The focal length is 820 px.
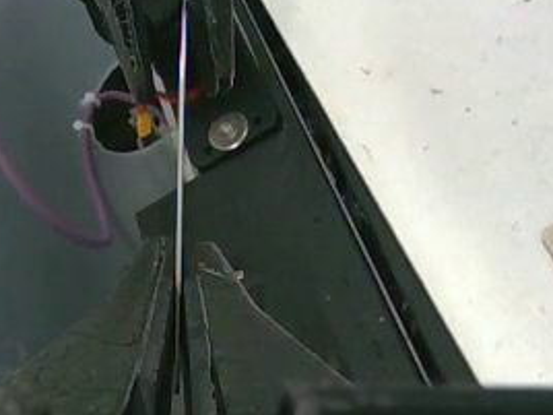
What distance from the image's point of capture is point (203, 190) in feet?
1.832

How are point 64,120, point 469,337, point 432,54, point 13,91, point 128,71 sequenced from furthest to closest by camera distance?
point 13,91, point 64,120, point 432,54, point 469,337, point 128,71

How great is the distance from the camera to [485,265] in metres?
0.458

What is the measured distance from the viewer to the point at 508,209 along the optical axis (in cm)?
46.4

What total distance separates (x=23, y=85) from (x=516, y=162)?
426 millimetres

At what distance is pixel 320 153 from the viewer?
0.536m

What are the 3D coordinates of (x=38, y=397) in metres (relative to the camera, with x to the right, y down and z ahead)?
(-0.022, 0.018, 0.075)

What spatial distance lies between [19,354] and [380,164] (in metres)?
0.286

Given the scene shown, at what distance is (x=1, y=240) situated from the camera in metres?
0.627

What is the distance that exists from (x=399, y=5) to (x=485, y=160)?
136 mm

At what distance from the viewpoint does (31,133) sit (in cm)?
66.2

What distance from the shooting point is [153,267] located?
0.406ft

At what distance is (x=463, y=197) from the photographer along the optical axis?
18.85 inches

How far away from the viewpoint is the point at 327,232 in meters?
0.508

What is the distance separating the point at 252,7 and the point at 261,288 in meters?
0.227

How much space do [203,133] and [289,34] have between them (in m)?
0.097

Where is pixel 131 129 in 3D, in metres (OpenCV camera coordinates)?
(-0.112, -0.060, 0.614)

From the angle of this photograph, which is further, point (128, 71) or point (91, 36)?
point (91, 36)

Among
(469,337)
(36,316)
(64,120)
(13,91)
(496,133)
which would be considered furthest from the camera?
(13,91)

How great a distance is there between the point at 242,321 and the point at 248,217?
43.4 cm

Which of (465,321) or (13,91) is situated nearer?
(465,321)

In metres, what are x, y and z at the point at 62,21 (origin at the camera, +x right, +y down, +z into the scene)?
(-0.192, -0.167, 0.707)

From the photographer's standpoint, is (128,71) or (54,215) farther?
(54,215)
